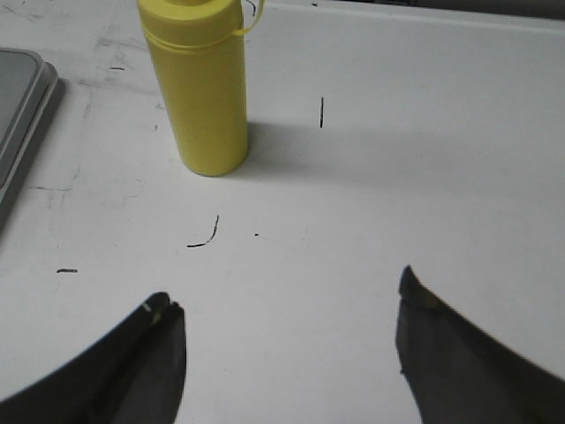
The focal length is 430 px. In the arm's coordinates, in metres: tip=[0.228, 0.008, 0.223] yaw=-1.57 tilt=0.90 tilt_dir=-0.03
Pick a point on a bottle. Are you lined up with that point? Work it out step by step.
Bottle: pixel (199, 88)
Going straight down, the gripper lands at: (279, 408)
Gap right in the image ≈ -0.053 m
Gap up in the image ≈ 0.179 m
Image right, in the arm's axes = (cos(yaw), sin(yaw)) = (cos(-1.57), sin(-1.57)) = (0.001, -1.000)
Image up, in the arm's axes = (-sin(yaw), cos(yaw)) = (1.000, 0.001)
Move = gap right × image right + gap up × image up = -0.053 × (0.001, -1.000) + 0.179 × (1.000, 0.001) = (0.179, 0.053) m
Goal = tip + move = (0.228, 0.008) + (0.179, 0.053) = (0.407, 0.061) m
Length of the move = √(0.179² + 0.053²) = 0.187 m
Lined up (within 0.02 m)? 0.187 ≥ 0.02, so no
